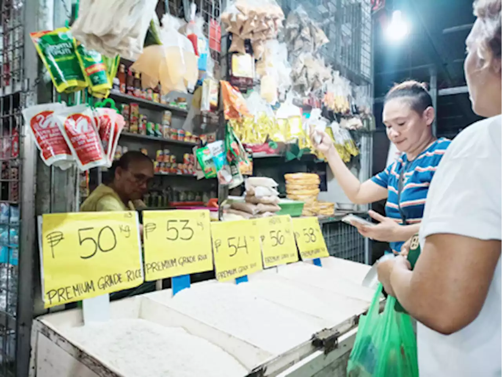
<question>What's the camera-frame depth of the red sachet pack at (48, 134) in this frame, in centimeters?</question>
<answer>106.1 cm</answer>
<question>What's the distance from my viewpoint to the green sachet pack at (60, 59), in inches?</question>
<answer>42.6 in</answer>
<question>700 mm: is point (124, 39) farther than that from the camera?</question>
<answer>yes</answer>
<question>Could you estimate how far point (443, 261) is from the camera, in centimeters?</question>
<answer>73.2 cm</answer>
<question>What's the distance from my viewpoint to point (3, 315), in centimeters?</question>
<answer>124.7 cm</answer>
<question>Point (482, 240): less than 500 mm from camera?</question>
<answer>no</answer>
